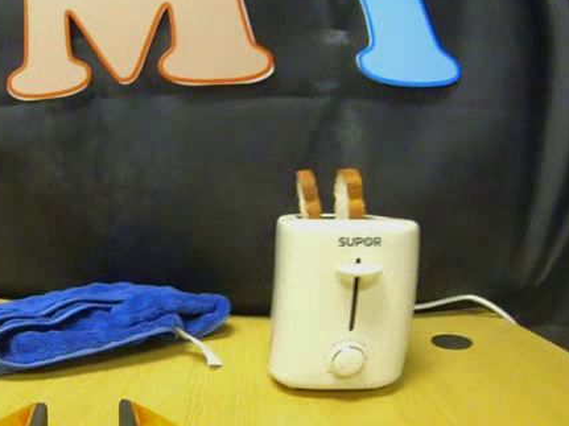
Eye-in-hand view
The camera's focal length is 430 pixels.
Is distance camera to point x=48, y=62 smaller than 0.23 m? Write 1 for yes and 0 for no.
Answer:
0
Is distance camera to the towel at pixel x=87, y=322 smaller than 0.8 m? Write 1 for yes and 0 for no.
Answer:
1
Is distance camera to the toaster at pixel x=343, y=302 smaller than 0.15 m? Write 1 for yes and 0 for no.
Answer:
0
